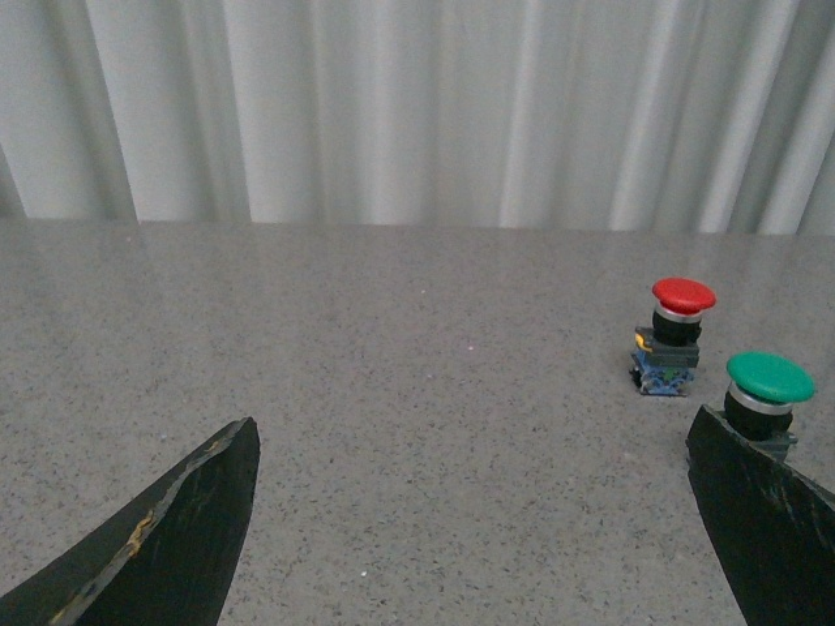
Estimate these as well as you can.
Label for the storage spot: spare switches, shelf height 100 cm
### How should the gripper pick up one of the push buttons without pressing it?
Grip it by the sides of its body and avoid pushing down on the cap.

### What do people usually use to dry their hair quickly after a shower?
A hair dryer

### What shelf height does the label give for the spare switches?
The label gives a shelf height of 100 cm.

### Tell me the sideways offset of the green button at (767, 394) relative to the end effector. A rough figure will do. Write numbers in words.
Sixteen centimetres right.

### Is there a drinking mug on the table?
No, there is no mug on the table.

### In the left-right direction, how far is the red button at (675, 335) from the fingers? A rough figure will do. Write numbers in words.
Sixteen centimetres right.

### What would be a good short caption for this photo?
Push buttons on a speckled tabletop

